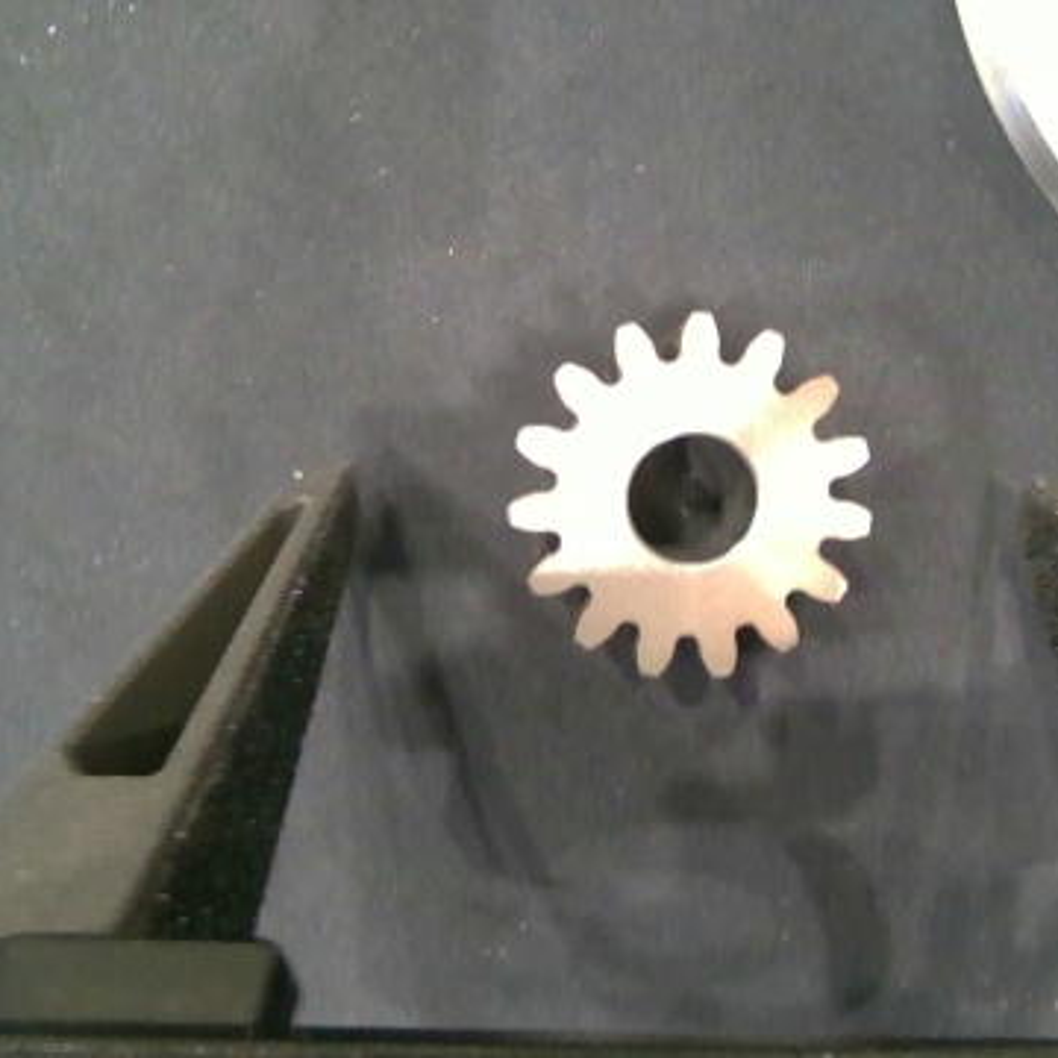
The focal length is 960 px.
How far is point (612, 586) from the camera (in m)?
0.11
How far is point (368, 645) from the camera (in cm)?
13.4
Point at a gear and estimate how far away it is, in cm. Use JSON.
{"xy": [689, 512], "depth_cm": 13.4}
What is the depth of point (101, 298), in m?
0.13
